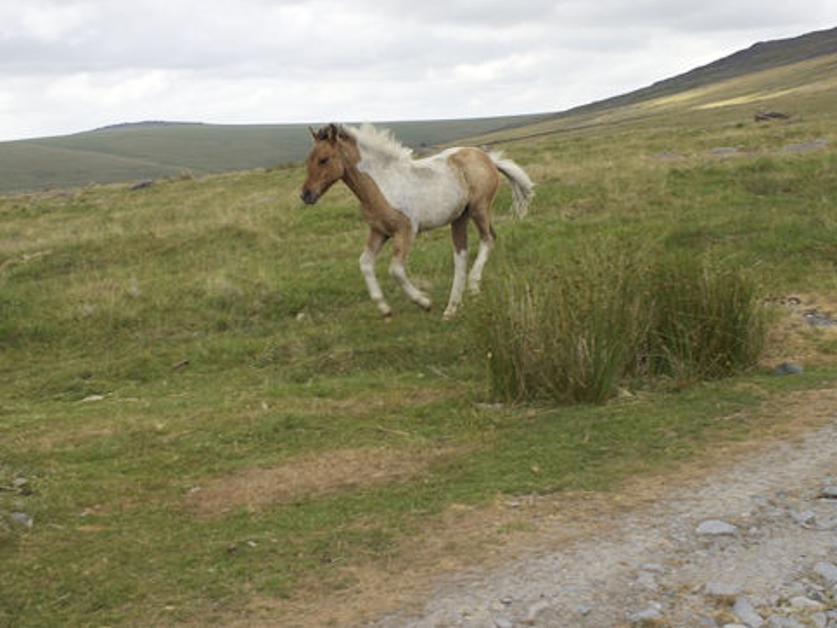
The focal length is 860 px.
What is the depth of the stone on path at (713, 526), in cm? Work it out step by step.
Edge pixels: (695, 529), (737, 529)
True size ≈ 25.8 cm
Apparent size = 737 − 695 = 42 px
Depth = focal length × true size / apparent size = 860 × 25.8 / 42 = 528.3 cm
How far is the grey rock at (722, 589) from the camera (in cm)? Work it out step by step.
Edge pixels: (702, 589), (743, 593)
True size ≈ 21.7 cm
Apparent size = √((743 − 702)² + (593 − 589)²) = 41 px
Depth = focal length × true size / apparent size = 860 × 21.7 / 41 = 455.2 cm
